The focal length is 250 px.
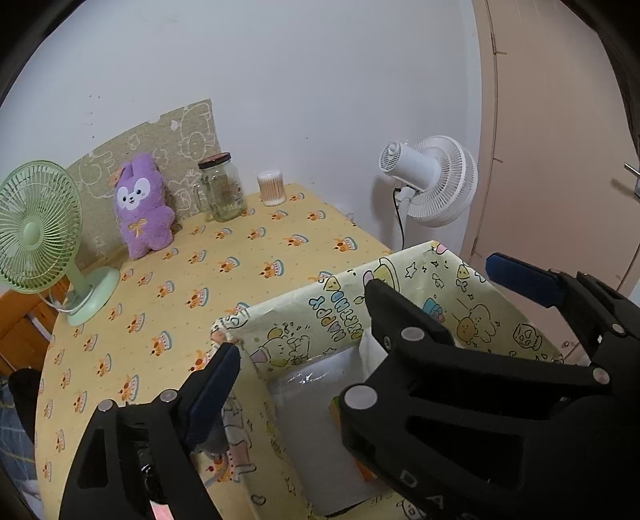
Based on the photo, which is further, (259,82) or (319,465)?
(259,82)

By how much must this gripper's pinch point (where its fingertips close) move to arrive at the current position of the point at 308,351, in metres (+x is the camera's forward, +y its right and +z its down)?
(0.067, -0.012, 0.025)

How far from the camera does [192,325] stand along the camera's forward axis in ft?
0.94

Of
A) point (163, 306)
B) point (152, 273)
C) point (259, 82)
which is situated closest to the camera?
point (163, 306)

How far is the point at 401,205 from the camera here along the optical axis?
26.19 inches

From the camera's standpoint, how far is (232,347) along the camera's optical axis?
0.11 meters

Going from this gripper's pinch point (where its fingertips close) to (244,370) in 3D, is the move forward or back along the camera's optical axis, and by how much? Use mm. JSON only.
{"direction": "forward", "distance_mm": 23}

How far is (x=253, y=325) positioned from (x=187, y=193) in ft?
1.70

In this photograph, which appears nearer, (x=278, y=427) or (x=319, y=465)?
(x=319, y=465)

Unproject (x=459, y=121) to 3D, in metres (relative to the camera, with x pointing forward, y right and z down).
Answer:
(0.749, 0.567, -0.659)

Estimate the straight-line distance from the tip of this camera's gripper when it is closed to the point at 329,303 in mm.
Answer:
52

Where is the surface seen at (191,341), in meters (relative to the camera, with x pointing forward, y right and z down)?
(0.266, -0.161, 0.075)

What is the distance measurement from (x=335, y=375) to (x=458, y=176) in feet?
1.91

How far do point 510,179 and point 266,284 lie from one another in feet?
3.47

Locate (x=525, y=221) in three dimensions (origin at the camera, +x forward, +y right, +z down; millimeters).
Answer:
(759, 858, -246)

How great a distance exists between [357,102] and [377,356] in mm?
694

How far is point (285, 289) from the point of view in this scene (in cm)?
31.6

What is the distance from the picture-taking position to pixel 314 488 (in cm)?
13.6

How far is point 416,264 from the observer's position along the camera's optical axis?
198 mm

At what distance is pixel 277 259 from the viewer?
367 mm

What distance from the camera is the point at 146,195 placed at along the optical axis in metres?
0.39

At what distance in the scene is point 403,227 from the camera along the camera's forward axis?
0.70 metres

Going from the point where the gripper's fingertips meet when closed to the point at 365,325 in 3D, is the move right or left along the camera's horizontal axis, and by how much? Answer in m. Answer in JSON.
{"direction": "right", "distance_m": 0.037}

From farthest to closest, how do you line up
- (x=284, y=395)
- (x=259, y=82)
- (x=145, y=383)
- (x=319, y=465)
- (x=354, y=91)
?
1. (x=354, y=91)
2. (x=259, y=82)
3. (x=145, y=383)
4. (x=284, y=395)
5. (x=319, y=465)

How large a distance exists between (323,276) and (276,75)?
51.8 centimetres

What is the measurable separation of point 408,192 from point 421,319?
65.2 cm

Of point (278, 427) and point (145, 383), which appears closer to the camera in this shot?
point (278, 427)
